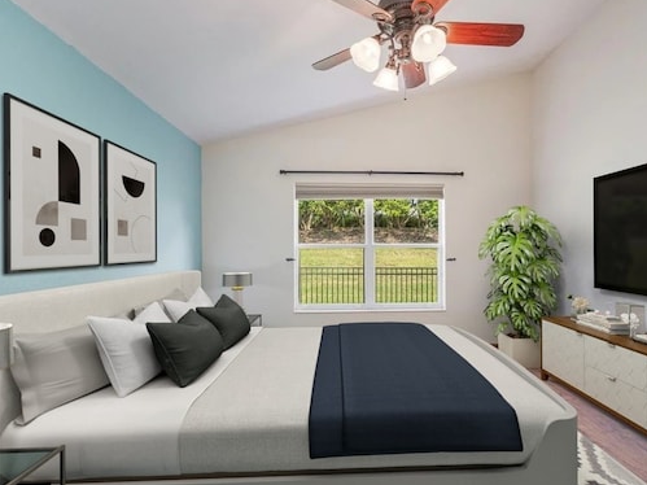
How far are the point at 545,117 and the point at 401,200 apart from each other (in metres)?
1.76

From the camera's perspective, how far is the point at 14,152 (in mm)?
1924

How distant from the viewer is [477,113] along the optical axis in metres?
4.37

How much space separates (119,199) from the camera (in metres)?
2.81

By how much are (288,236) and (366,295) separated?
43.9 inches

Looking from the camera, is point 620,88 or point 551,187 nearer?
point 620,88

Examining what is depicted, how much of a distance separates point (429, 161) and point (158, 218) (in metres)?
2.85

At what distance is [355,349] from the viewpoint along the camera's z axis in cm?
231

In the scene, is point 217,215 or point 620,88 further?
point 217,215

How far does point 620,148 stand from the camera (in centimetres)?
296

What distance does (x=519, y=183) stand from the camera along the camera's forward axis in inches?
171

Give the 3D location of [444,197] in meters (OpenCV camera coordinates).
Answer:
(1.38, -0.51, 4.37)

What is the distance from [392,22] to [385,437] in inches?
70.9

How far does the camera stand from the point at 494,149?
4.35 meters

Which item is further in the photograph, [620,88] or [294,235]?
[294,235]

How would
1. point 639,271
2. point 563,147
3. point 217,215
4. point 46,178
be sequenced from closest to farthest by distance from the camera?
point 46,178 → point 639,271 → point 563,147 → point 217,215

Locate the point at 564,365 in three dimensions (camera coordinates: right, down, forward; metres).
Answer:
(1.94, 0.98, 2.99)

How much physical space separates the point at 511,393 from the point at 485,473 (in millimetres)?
355

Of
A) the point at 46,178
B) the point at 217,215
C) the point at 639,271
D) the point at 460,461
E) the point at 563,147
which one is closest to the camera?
the point at 460,461

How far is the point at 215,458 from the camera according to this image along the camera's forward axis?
58.7 inches

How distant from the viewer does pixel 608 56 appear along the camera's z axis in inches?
122

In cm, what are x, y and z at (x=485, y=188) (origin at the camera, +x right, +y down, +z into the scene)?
(186, -61, 435)

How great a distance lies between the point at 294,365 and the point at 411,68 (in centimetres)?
171
